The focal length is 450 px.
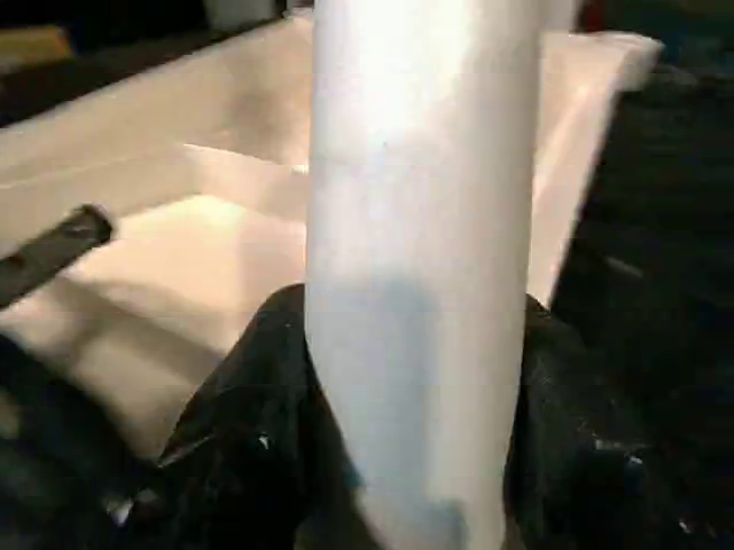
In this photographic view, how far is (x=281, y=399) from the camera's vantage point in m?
0.067

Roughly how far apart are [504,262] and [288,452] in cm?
4.3

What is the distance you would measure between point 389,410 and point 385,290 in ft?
0.062

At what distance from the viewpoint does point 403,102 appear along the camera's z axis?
65 millimetres

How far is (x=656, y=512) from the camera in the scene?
0.177 feet

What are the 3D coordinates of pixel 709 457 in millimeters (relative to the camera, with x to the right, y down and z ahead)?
(121, 64, 160)

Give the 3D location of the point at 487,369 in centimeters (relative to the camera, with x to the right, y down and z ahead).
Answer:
(1.9, 1.4, 7.2)

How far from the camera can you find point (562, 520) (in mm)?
66

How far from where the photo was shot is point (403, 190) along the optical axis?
67 millimetres

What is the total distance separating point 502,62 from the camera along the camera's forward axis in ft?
0.216

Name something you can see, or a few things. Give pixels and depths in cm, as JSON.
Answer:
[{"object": "leg", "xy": [424, 229], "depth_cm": 6.8}]

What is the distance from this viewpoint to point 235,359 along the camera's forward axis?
73mm

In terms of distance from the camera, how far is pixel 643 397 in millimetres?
181

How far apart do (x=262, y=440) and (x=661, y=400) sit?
180mm
